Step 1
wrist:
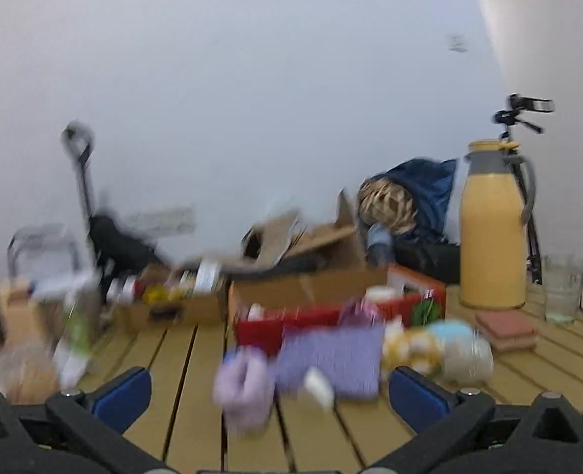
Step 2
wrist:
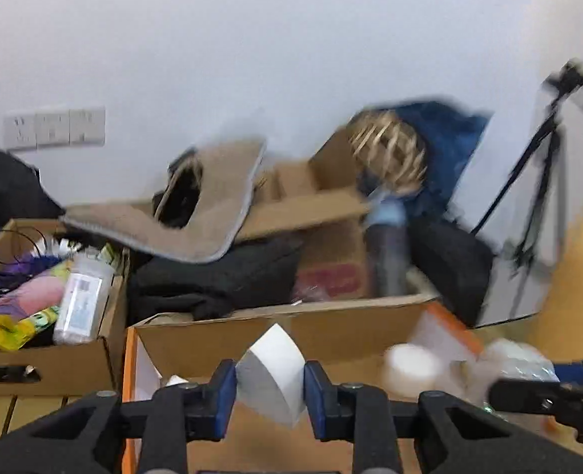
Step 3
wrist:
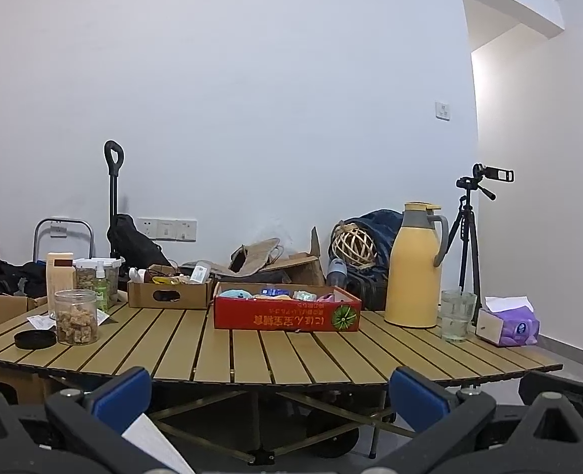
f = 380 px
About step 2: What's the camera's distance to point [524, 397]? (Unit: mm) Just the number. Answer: 147
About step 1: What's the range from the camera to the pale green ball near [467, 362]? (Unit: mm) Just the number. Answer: 362
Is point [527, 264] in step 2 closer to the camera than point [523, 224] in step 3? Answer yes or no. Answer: yes
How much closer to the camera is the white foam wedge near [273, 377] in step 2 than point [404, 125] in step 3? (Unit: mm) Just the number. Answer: 1586
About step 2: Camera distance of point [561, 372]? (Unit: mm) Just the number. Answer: 179
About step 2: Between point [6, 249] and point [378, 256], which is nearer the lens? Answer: point [6, 249]
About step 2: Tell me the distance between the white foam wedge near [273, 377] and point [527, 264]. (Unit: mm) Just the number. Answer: 1120
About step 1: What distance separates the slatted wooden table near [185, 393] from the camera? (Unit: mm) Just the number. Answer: 428
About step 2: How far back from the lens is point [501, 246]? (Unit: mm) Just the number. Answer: 1296
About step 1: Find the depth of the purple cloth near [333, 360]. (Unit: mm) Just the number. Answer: 401
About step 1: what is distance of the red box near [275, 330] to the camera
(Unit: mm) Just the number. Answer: 500
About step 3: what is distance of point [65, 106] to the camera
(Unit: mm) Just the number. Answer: 1426
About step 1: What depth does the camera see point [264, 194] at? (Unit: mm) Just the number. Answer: 1309
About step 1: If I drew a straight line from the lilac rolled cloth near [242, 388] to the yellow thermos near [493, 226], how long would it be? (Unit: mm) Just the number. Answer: 517
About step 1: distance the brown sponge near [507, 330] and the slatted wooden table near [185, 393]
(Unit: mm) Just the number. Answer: 440
